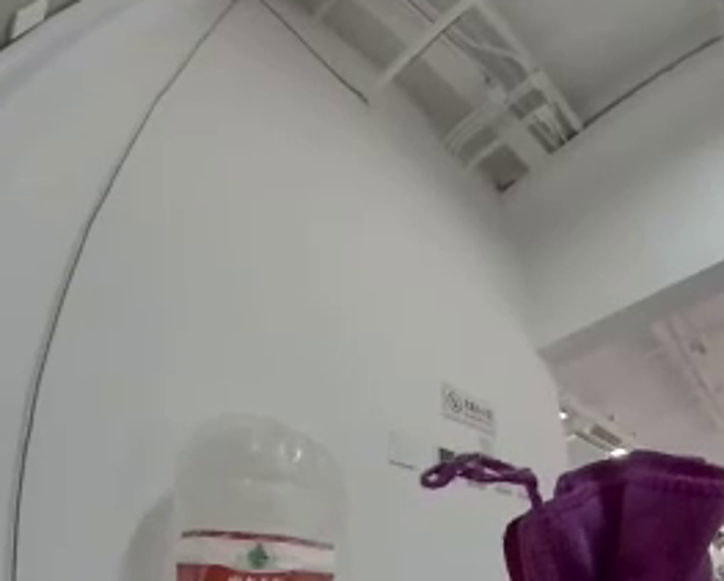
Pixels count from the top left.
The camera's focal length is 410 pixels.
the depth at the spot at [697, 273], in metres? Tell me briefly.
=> Estimated at 1.34 metres.
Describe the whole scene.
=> The camera looks up at a large white wall, with a ceiling of exposed beams and pipes above it. At the bottom are a translucent plastic container with a red and white label and, to the right, a purple fabric pouch with a looped cord. A few small signs are on the wall, and a brighter area with lights shows through at the far right.
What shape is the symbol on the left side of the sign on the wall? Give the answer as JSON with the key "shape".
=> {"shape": "circle"}
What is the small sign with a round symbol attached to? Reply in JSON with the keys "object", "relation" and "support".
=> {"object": "small sign", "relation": "on", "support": "white wall"}
